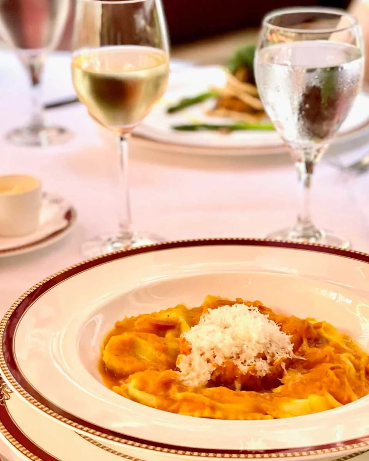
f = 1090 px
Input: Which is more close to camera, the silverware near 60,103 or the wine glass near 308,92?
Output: the wine glass
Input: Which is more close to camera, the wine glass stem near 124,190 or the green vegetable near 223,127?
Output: the wine glass stem
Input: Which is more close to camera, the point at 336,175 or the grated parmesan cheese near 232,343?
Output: the grated parmesan cheese near 232,343
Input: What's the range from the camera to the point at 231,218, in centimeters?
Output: 90.7 cm
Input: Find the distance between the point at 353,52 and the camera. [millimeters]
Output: 826 mm
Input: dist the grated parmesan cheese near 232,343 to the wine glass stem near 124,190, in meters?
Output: 0.240 m
